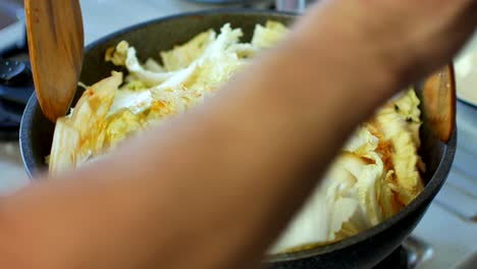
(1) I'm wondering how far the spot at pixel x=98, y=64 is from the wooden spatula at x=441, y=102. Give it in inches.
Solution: 10.6
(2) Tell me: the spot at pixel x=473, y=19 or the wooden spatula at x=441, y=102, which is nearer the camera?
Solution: spot at pixel x=473, y=19
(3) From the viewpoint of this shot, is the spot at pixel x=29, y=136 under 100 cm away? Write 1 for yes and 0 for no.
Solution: 1
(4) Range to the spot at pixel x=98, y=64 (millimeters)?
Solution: 766
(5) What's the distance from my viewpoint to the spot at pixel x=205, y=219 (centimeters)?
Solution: 41.6
